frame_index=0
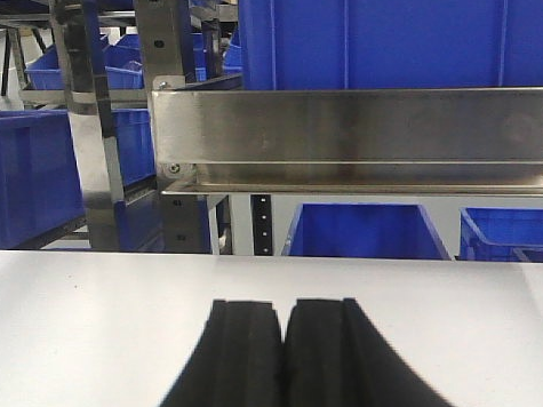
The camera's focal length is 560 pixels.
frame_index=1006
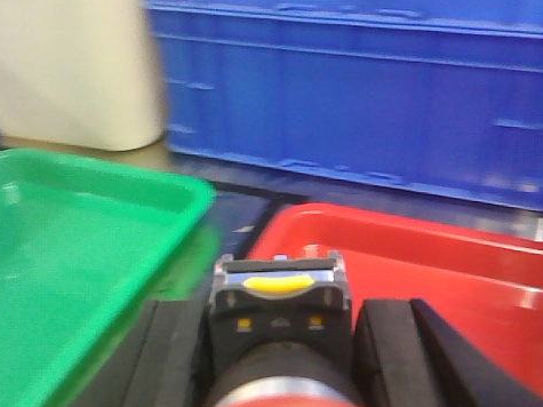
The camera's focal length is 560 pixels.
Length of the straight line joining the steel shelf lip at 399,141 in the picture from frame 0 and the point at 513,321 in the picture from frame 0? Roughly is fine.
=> roughly 18 centimeters
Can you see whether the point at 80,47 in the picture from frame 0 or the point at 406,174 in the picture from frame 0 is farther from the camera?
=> The point at 80,47 in the picture from frame 0 is more distant.
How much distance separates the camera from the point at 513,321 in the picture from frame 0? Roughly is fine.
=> I'd estimate 47 centimeters.
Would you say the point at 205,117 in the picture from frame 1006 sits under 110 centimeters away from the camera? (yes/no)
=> yes
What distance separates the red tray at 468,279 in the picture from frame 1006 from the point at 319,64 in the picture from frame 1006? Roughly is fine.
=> 23 centimeters or so.
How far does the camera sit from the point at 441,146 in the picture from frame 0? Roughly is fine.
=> Close to 52 centimeters.
